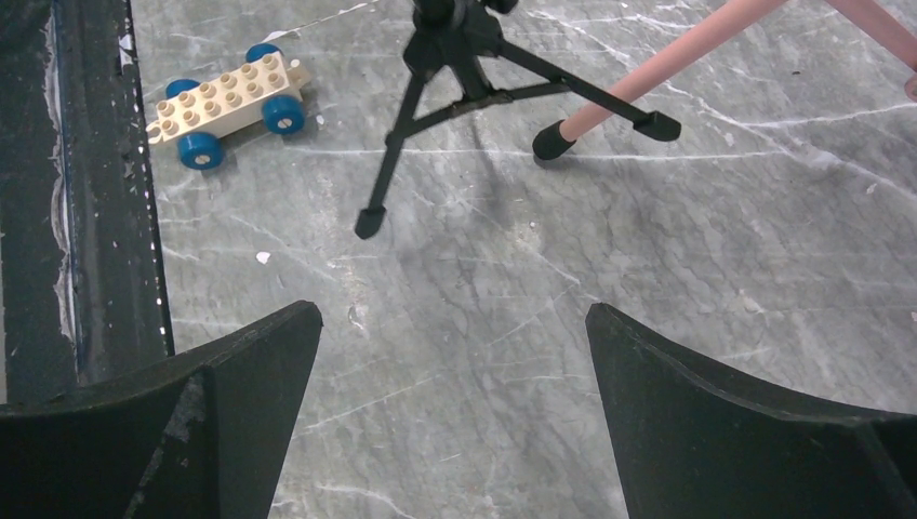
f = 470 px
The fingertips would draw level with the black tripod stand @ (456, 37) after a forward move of 0.108 metres.
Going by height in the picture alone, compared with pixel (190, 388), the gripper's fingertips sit higher.
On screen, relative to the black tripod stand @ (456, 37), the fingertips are lower.
